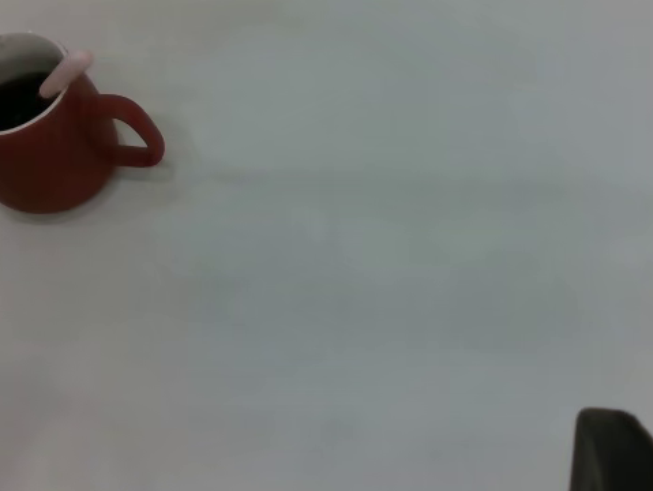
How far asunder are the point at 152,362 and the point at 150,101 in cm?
20.9

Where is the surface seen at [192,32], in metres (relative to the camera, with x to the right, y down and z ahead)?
(-0.105, -0.168, 0.658)

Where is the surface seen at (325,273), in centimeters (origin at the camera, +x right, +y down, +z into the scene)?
(-0.1, 1.9, 54.9)

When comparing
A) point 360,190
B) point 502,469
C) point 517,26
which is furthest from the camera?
point 517,26

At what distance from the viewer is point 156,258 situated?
1.835ft

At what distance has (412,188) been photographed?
0.581 meters

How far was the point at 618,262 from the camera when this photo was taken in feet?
1.795

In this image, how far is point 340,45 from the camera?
649mm

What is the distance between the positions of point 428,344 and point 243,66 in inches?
10.49

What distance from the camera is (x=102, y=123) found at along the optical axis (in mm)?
550

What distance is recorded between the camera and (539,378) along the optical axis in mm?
509

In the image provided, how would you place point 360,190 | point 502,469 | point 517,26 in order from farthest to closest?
point 517,26, point 360,190, point 502,469

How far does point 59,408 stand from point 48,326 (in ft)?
0.185

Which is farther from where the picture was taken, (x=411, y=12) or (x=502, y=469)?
(x=411, y=12)

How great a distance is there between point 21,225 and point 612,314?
15.66 inches

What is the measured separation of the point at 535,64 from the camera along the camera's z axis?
2.080 feet

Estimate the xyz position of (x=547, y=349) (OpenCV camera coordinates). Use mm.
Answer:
(139, 66, 518)

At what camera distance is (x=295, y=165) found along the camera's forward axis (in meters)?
0.593

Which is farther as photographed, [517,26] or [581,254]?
[517,26]

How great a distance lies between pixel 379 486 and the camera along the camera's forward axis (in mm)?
480

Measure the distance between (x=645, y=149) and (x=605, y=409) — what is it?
20.3 centimetres

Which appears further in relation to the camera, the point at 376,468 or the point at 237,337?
the point at 237,337

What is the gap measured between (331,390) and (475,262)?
13.0 cm
